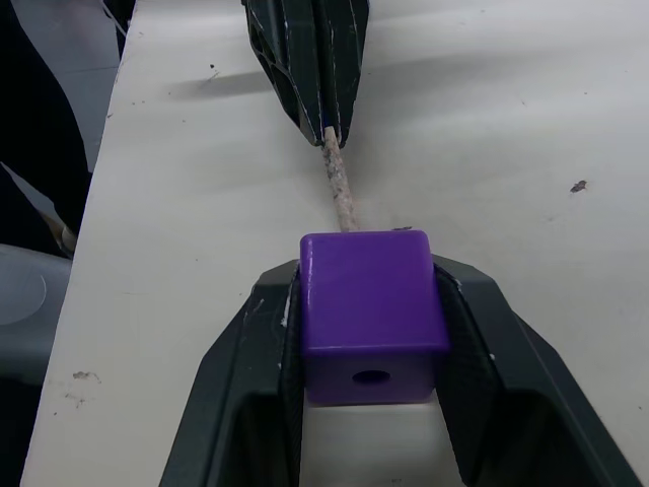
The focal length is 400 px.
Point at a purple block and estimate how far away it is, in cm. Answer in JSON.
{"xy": [370, 303], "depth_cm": 7.7}
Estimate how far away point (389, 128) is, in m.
0.148
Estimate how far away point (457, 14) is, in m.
0.199
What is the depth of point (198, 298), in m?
0.109
